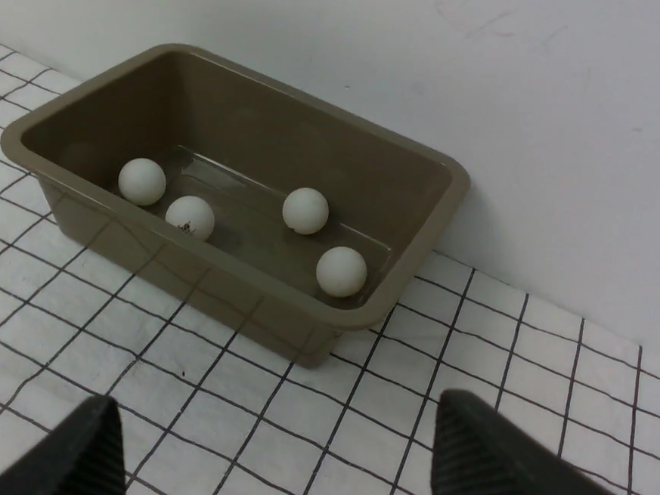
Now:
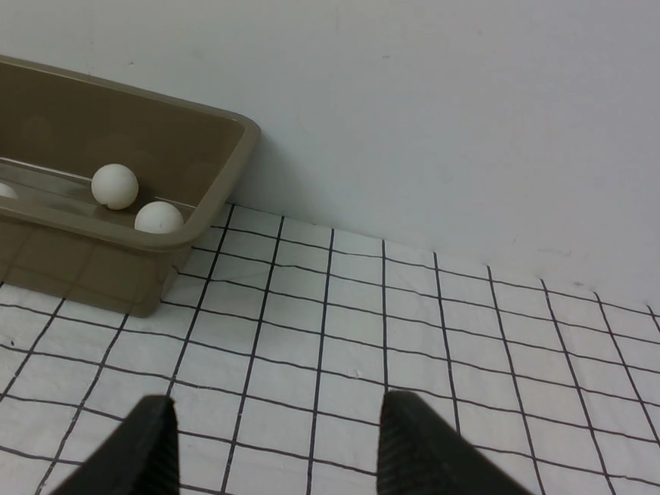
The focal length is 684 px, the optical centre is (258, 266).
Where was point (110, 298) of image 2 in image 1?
[280, 340]
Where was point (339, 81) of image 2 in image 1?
[574, 149]
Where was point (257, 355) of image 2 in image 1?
[416, 439]
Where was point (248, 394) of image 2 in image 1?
[399, 486]
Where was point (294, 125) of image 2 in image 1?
[509, 181]
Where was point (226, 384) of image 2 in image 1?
[378, 467]
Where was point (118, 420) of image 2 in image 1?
[266, 485]
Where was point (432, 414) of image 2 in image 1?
on the gripper
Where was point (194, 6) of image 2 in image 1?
[426, 43]
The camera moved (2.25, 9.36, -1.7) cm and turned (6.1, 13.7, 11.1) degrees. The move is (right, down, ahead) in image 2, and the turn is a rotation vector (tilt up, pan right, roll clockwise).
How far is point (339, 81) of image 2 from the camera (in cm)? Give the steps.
In image 1: (574, 149)
Lens distortion: small
Without the rotation = (574, 149) rotated by (-6.1, -13.7, -11.1) degrees = (371, 190)
Parallax in y = 190 - 81 = 109 px
Pixels from centre = 190 - 266 = -76 px
Depth = (focal length × move down - pixels from centre × move ahead) / parallax = (684 × 9.36 - (-76) × (-1.7)) / 109 = (6402.24 - 129.2) / 109 = 6273.04 / 109 = 57.6 cm
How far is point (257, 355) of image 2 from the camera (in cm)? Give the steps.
In image 1: (416, 439)
Lens distortion: small
Without the rotation = (416, 439) rotated by (-6.1, -13.7, -11.1) degrees = (290, 494)
Parallax in y = 494 - 355 = 139 px
Pixels from centre = 494 - 266 = 228 px
Depth = (focal length × move down - pixels from centre × move ahead) / parallax = (684 × 9.36 - 228 × (-1.7)) / 139 = (6402.24 - (-387.6)) / 139 = 6789.84 / 139 = 48.8 cm
